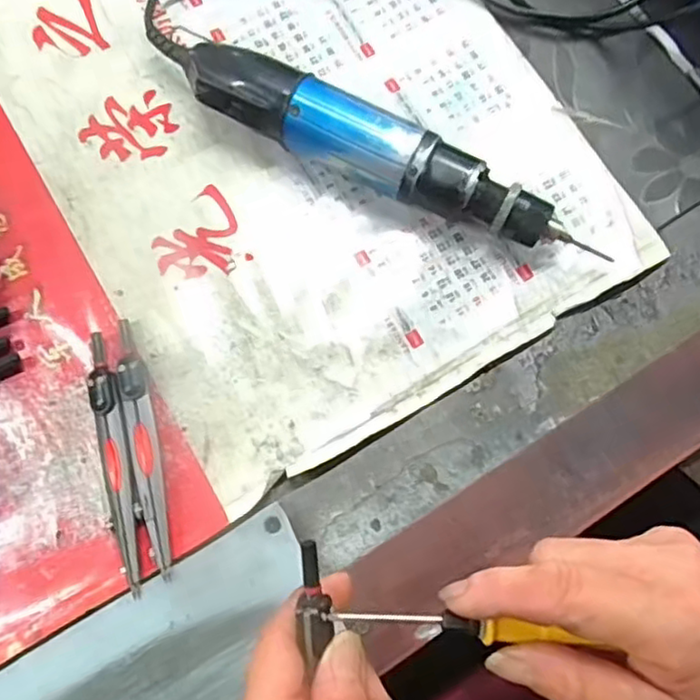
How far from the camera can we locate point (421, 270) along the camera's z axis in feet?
1.174

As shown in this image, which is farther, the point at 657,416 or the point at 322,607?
the point at 657,416

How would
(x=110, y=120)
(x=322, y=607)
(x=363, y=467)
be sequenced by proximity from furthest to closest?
(x=110, y=120) → (x=363, y=467) → (x=322, y=607)

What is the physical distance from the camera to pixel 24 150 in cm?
37.0

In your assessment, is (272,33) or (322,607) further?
(272,33)

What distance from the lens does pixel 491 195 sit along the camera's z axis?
34.0cm

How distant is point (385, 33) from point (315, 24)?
0.043 m

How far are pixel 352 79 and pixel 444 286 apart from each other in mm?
138

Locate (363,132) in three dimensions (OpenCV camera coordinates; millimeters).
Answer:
(7, -111, 336)

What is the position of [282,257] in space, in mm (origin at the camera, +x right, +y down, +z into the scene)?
(-37, -51, 359)

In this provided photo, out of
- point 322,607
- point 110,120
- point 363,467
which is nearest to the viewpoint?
point 322,607

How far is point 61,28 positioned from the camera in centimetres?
38.7

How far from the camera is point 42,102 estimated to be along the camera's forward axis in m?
0.377

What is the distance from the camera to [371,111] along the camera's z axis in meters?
0.337

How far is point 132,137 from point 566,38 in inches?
10.32

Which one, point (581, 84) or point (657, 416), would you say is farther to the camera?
point (581, 84)

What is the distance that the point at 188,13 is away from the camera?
1.286 ft

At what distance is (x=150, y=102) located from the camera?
0.378 metres

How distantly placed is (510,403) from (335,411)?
0.302 feet

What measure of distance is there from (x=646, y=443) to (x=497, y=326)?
0.316 feet

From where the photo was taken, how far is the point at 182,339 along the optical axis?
0.347 m

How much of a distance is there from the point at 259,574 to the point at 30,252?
214mm

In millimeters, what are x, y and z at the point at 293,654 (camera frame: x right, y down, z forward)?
(-21, 114, 243)
